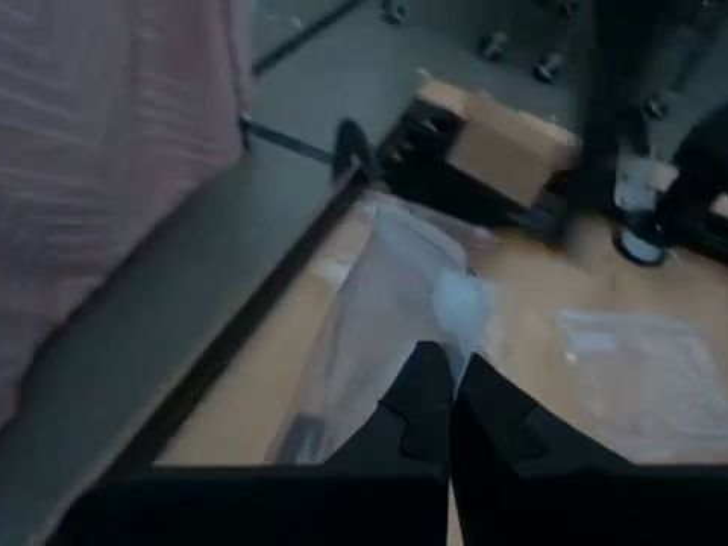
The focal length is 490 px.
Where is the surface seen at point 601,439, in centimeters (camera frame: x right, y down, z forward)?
(20.2, 14.1, 40.0)

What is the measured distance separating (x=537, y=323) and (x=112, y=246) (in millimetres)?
1043

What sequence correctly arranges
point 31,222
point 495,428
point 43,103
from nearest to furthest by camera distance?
point 495,428, point 43,103, point 31,222

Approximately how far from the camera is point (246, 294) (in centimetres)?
44.4

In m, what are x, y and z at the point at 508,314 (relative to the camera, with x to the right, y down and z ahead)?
(0.145, 0.042, 0.480)

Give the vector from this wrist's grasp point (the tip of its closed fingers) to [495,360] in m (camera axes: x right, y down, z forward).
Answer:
(0.102, 0.060, 0.333)

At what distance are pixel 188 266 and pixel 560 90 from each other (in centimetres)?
203.1

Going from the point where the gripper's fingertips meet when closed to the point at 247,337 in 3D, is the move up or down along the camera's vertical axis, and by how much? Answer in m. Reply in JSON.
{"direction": "down", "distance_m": 0.035}

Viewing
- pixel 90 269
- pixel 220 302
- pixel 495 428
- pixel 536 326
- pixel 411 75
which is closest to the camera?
pixel 495 428

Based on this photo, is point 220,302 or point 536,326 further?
point 220,302

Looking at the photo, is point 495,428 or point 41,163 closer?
point 495,428

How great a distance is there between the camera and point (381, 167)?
0.59m

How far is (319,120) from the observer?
1.98 meters

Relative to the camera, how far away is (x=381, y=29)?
2.63 meters

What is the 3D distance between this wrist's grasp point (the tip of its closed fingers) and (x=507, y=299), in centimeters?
40.6

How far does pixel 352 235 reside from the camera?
1.718 feet

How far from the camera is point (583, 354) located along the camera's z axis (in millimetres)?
458

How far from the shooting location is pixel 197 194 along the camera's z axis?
1553 mm

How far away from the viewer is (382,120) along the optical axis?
2024 mm

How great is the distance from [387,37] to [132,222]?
1879mm

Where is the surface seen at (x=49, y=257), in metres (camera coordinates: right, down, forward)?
(-0.624, -0.031, 1.020)

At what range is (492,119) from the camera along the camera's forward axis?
528mm

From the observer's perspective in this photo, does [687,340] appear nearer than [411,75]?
Yes

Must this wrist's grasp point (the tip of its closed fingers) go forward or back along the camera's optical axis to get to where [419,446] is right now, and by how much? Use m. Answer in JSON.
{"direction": "back", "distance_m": 0.046}

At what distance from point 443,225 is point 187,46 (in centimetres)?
86.4

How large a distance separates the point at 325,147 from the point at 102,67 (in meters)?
0.97

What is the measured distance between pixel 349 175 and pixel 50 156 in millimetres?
664
